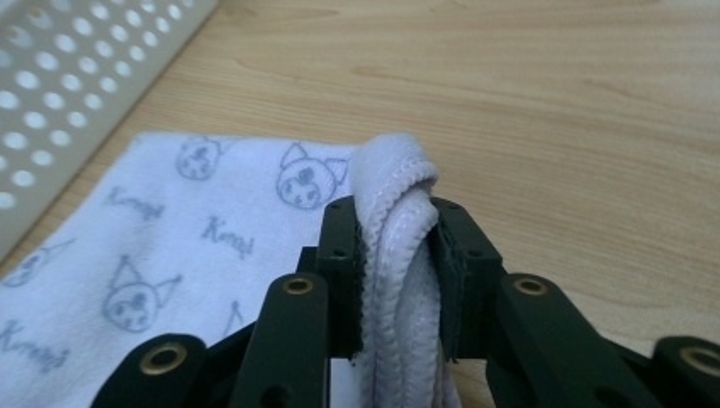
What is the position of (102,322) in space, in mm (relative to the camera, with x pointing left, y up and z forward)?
(74, -34, 106)

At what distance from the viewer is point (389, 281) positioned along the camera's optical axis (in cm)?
8.0

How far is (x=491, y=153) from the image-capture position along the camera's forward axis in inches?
6.18

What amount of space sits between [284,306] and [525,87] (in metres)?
0.158

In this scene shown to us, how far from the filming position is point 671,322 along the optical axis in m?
0.110

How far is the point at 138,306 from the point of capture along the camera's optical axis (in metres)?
0.109

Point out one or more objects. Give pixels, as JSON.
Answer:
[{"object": "towel", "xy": [196, 230]}]

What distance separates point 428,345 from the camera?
79 mm

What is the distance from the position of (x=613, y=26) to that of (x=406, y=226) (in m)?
0.170

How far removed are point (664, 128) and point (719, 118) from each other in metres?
0.018

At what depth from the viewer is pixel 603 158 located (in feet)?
0.466

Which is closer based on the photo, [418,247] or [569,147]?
[418,247]

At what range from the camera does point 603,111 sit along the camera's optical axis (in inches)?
6.01

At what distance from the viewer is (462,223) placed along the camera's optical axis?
85 millimetres

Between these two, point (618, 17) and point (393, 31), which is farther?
point (393, 31)

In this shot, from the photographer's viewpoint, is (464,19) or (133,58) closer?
(464,19)

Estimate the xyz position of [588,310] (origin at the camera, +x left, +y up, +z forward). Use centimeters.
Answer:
(-7.3, -3.4, 11.7)

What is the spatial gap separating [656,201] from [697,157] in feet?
0.080
